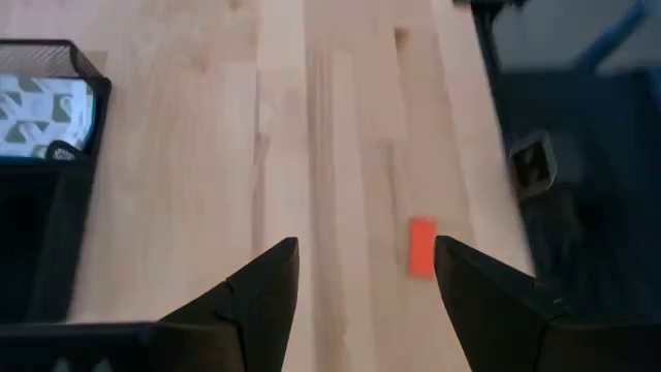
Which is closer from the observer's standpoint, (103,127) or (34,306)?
(34,306)

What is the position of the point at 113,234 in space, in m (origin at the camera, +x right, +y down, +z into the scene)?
(-0.172, 0.035, 0.259)

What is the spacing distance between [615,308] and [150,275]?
36.9cm

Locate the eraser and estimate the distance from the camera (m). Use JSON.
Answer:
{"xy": [421, 246], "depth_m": 0.271}

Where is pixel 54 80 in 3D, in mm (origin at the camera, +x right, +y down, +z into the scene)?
(-238, -93, 282)

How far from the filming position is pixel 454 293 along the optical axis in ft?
0.30

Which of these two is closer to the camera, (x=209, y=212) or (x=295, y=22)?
(x=209, y=212)

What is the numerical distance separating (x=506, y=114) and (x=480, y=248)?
0.14 metres

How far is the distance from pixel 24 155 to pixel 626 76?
0.57m

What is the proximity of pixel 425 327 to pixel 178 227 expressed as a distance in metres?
0.21

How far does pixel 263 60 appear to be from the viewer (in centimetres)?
32.4

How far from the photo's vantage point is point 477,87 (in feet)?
1.09

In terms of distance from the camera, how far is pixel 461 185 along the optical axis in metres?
0.30

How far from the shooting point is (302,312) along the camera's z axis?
252mm

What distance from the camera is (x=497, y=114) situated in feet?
1.07

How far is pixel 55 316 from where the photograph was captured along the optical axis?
0.23 metres

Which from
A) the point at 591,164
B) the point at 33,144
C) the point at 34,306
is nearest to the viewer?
the point at 34,306

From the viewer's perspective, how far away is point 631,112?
0.34 meters
